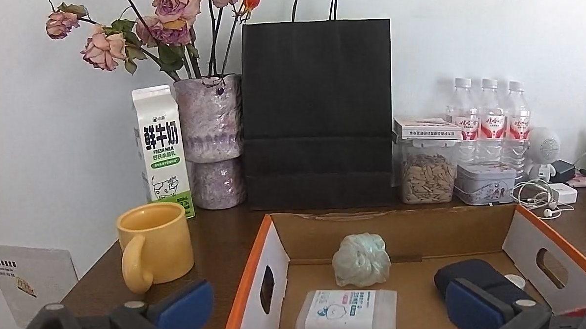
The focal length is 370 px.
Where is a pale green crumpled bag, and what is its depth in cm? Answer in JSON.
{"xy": [362, 260], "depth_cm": 39.0}
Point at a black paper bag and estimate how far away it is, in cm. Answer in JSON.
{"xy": [318, 115], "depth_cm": 60.6}
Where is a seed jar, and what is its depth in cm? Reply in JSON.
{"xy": [428, 169], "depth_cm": 62.7}
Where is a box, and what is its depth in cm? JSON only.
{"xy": [563, 272], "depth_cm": 33.2}
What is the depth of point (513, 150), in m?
0.70
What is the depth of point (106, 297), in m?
0.38
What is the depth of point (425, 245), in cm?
45.5
